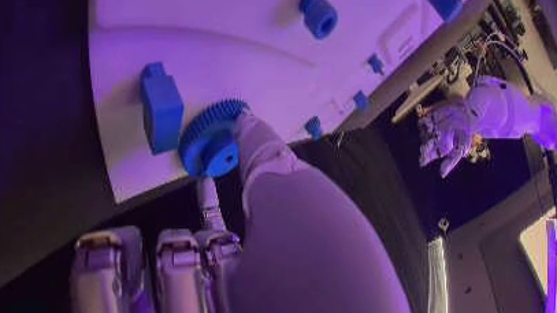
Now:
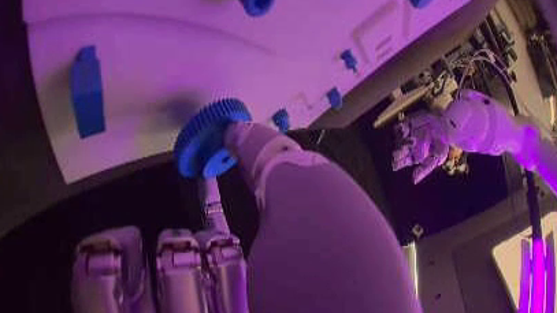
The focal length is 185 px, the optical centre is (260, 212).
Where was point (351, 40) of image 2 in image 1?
[377, 45]
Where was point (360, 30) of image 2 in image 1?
[386, 36]
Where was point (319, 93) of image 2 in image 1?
[347, 98]
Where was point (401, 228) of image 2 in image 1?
[427, 224]
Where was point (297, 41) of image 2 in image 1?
[334, 53]
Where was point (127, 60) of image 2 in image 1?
[192, 76]
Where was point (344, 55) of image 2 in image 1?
[371, 59]
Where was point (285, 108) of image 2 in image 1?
[317, 115]
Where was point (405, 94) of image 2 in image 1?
[421, 86]
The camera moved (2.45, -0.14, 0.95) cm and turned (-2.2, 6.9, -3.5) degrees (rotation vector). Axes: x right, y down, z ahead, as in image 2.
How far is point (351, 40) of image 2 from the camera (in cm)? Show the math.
In image 1: (377, 45)
Lens distortion: too large to triangulate
Depth ≈ 14.6 cm
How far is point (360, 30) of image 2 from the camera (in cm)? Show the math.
In image 1: (386, 36)
Lens distortion: too large to triangulate
Depth ≈ 13.2 cm
